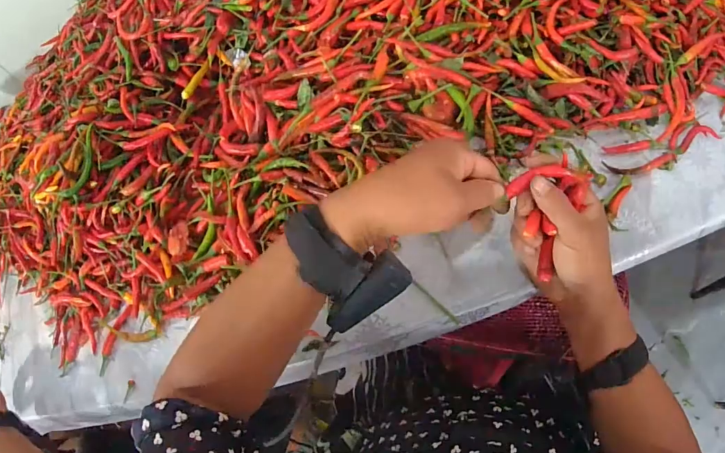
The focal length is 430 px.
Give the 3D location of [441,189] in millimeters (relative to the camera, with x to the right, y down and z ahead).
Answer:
(51, -24, 273)

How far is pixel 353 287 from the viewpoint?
0.304 metres

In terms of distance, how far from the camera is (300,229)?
275 mm

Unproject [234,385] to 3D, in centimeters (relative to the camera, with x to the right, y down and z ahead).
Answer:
(-9.1, 10.8, 27.1)

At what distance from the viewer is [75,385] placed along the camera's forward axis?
1.375 feet

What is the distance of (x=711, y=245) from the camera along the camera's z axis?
0.939 meters

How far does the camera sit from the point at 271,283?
0.278 meters

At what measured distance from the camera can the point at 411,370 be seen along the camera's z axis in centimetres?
52.9

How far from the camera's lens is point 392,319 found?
36.1cm

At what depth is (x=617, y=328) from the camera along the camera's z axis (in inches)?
11.20

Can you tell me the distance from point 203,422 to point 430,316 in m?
0.204

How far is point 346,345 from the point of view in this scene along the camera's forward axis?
36.0cm

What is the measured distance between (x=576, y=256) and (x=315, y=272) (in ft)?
0.616

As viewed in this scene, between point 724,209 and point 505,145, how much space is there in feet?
0.798

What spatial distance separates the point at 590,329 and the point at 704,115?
290 mm

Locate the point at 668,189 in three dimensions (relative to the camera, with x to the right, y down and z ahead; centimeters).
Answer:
(29.5, -3.7, 33.7)
